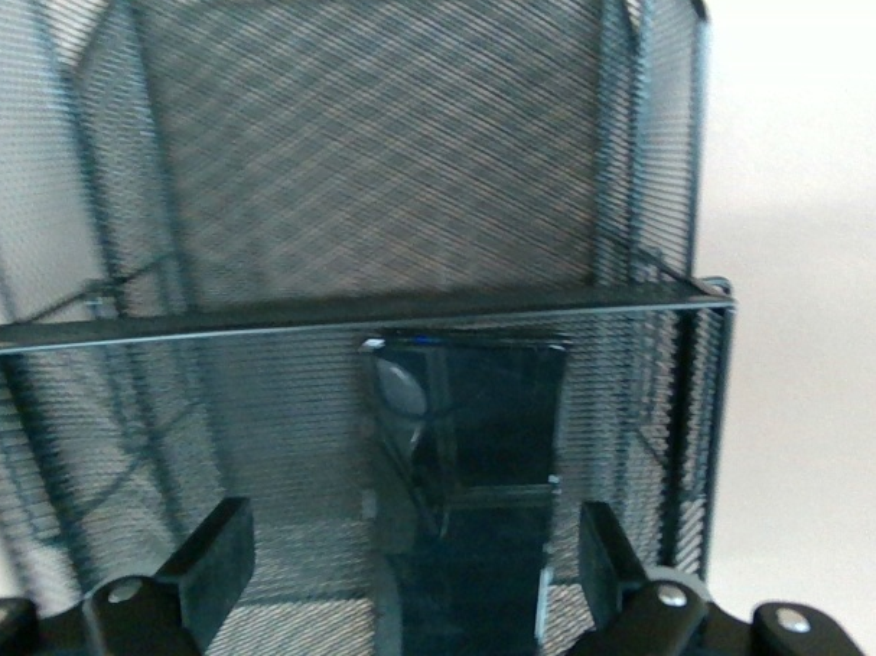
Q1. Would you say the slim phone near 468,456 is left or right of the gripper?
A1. Right, as far as I can tell.

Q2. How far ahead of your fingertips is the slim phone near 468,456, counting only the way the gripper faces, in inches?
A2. 1.6 inches forward.

